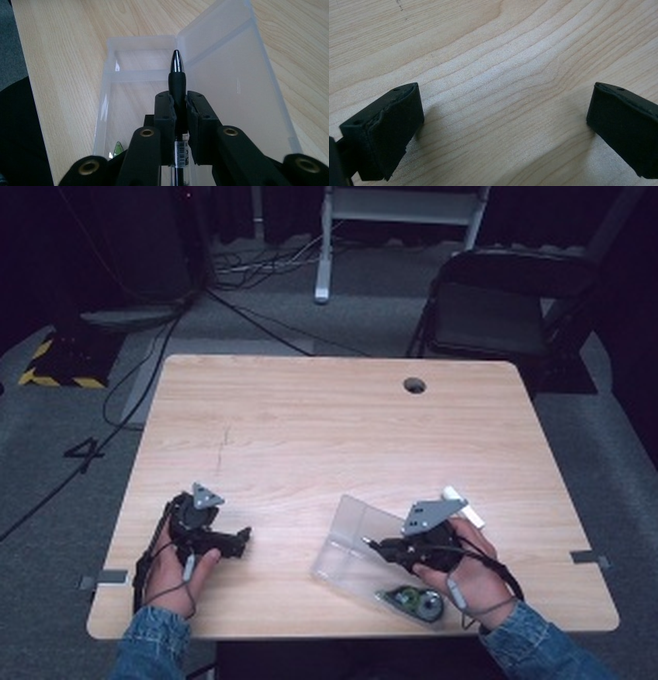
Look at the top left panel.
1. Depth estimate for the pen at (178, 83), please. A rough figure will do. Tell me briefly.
Roughly 10cm.
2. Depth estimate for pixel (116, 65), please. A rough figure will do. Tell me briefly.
Roughly 18cm.
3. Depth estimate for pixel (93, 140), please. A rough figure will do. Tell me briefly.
Roughly 15cm.
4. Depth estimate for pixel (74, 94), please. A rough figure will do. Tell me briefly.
Roughly 17cm.
